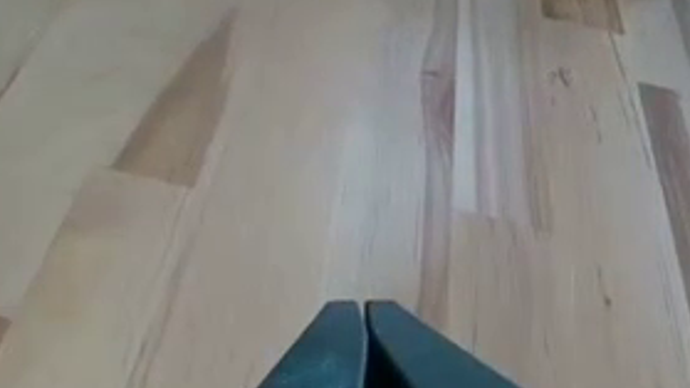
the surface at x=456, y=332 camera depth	10.4 inches
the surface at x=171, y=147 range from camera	11.7 inches
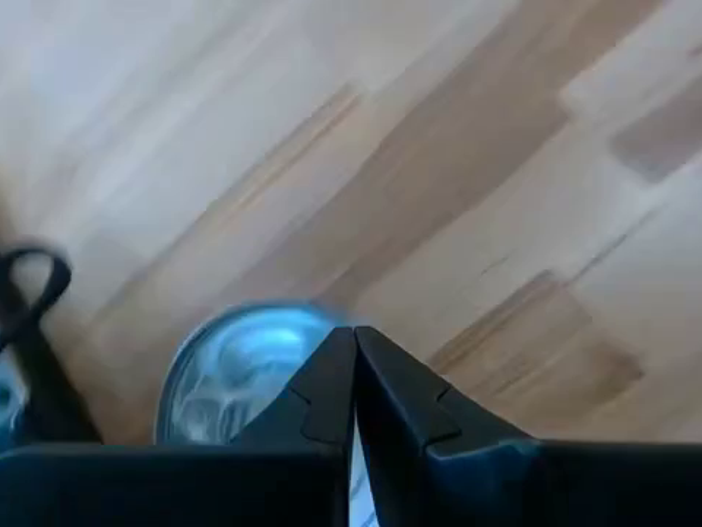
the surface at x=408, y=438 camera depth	2.6 inches
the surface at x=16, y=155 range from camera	8.6 inches
